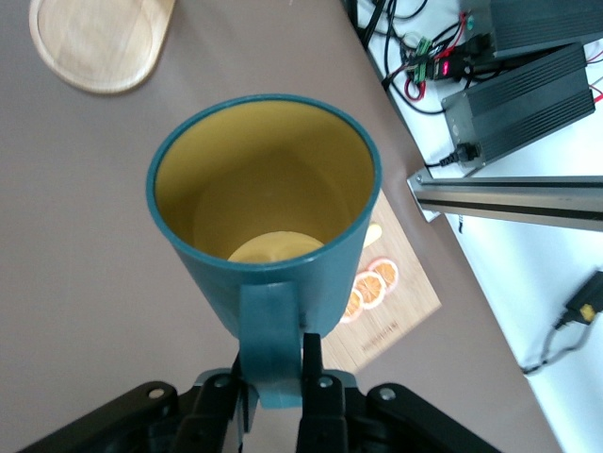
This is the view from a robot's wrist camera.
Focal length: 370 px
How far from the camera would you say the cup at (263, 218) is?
About 20.2 cm
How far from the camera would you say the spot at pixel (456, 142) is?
About 59.6 cm
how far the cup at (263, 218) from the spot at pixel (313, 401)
About 11.5 cm
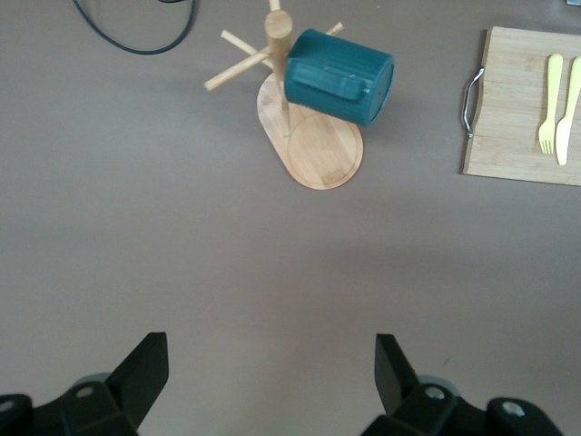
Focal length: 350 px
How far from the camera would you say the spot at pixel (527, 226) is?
About 63.5 cm
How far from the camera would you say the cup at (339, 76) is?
About 34.4 cm
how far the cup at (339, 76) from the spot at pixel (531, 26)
About 45.6 cm
